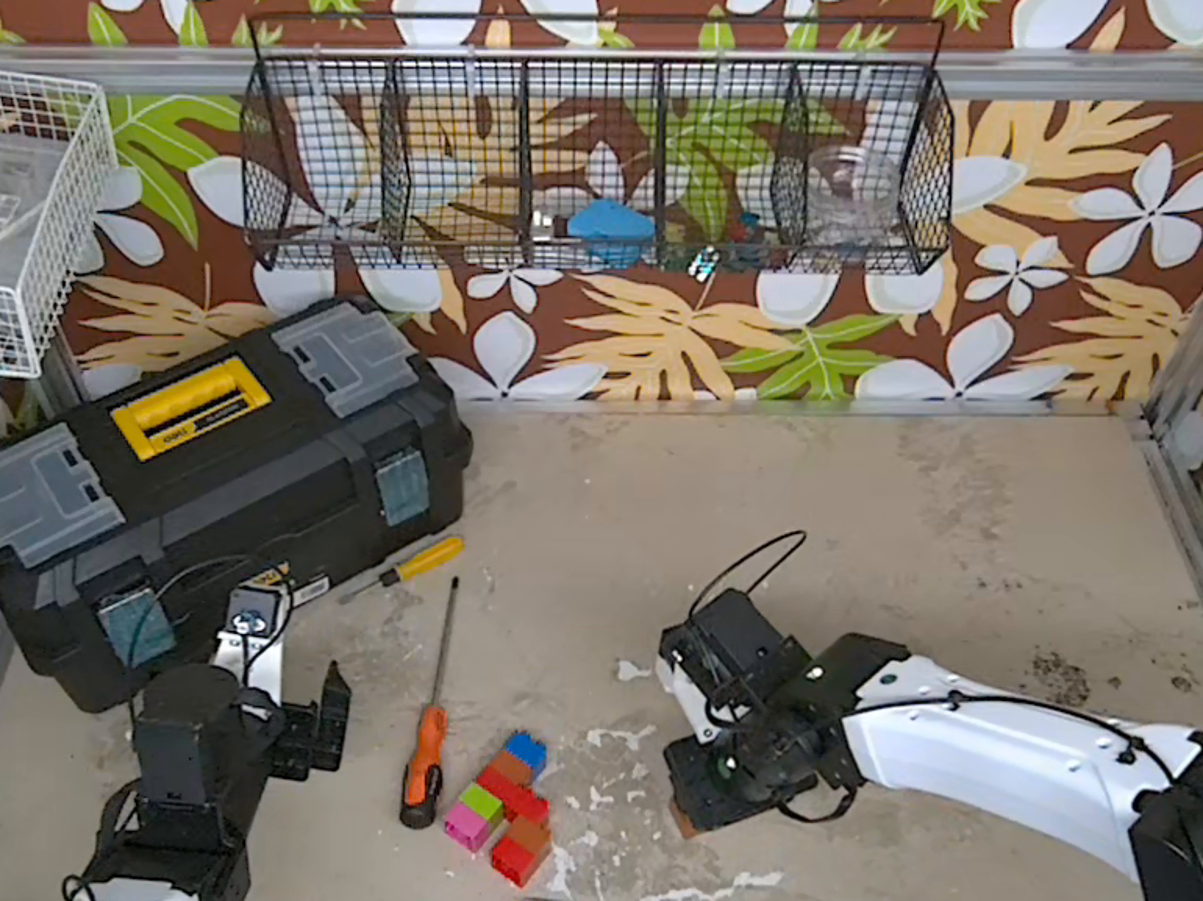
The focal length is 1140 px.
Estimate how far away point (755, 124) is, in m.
0.973
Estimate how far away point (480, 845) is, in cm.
91.5
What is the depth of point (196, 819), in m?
0.678
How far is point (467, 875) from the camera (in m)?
0.910
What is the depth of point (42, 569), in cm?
87.8
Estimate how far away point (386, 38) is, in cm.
94.0
